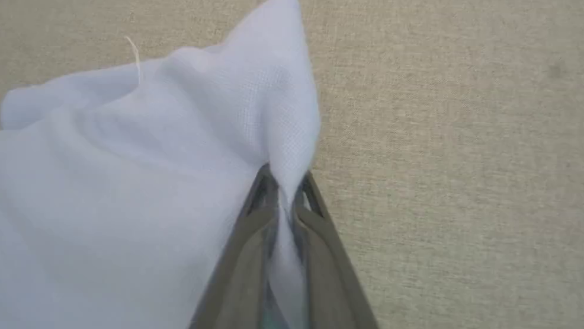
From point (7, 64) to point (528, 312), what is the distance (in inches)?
15.35

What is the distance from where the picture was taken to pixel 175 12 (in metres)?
0.223

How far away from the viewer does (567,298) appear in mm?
156

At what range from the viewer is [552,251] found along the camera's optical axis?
16.2 cm

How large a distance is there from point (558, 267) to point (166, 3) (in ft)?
1.022

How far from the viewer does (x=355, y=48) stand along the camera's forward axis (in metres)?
0.202

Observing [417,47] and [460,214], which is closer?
[460,214]

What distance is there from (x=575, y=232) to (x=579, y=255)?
12 millimetres

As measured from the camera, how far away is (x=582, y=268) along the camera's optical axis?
16.0 centimetres

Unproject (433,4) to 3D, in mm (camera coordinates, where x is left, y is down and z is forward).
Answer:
(-105, -118, 214)

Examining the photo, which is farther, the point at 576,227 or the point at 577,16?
the point at 577,16

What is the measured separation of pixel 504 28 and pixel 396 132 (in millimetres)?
117

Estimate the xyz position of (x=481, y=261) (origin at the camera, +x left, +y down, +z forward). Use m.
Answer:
(-0.099, 0.050, 0.161)

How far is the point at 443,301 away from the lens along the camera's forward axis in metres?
0.156

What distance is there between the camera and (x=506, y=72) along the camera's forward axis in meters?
0.193

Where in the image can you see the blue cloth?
[118, 169]

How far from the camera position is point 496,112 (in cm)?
18.4
